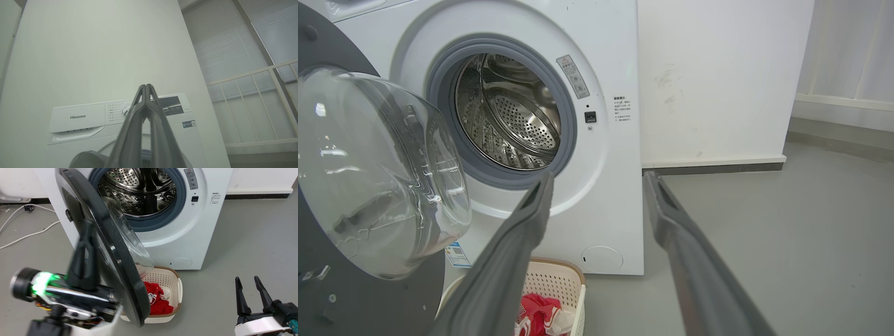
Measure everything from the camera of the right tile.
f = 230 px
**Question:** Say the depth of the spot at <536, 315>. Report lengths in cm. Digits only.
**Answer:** 47.9

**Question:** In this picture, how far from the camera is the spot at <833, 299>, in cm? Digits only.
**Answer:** 52.9

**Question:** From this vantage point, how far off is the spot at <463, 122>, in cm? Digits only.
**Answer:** 60.0

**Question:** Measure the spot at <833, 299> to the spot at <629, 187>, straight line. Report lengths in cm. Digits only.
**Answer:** 59.0

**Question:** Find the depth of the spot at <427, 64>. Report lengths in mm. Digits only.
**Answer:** 465

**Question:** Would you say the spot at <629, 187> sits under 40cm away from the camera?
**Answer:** no

